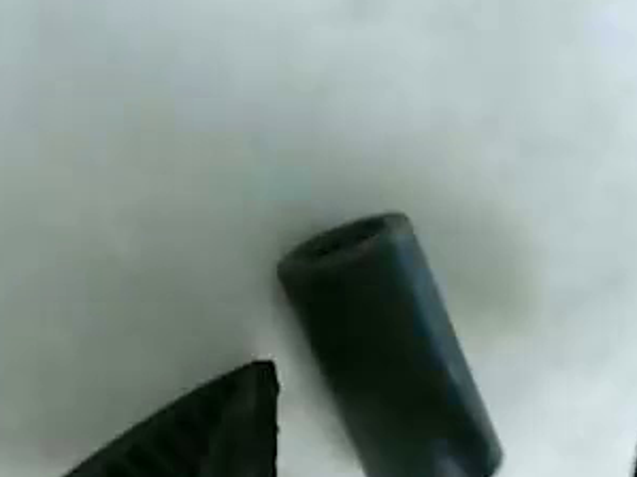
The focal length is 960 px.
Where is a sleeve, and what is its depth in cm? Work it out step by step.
Position in the image: (390, 365)
Endpoints: (330, 393), (457, 337)
Size in the image = sqrt((457 - 330)^2 + (393 - 337)^2) = 139 px
Actual size ≈ 1.8 cm
Distance from the camera = focal length * actual size / size in the image = 960 * 1.8 / 139 = 12.4 cm
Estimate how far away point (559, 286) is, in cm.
14.0
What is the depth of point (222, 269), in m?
0.123
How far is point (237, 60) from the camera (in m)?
0.121
